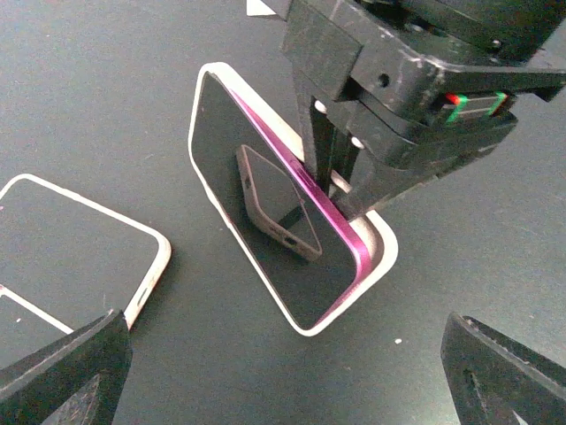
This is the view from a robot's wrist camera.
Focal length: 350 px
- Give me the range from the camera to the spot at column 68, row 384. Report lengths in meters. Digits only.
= 0.070
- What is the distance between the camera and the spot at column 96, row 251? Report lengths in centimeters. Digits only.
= 22.7
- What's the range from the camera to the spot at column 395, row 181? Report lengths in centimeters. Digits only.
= 11.1
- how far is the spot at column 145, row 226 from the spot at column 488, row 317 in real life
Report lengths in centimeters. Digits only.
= 20.2
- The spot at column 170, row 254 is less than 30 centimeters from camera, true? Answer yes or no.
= yes
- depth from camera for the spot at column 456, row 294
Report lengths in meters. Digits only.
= 0.182
